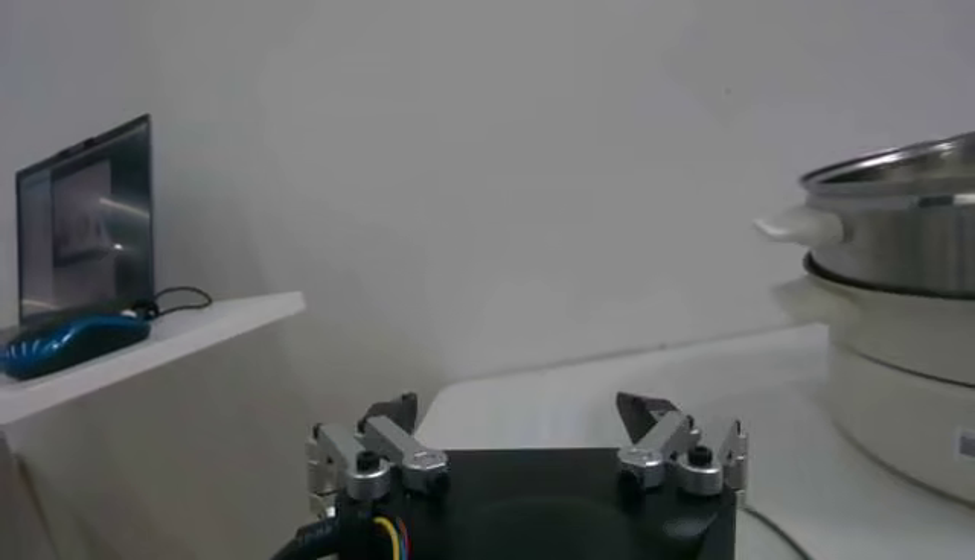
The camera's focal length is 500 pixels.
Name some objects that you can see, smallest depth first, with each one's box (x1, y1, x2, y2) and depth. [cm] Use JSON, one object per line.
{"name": "white electric steamer pot", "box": [756, 134, 975, 502], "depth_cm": 31.5}
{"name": "blue computer mouse", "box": [2, 315, 151, 380], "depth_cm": 35.4}

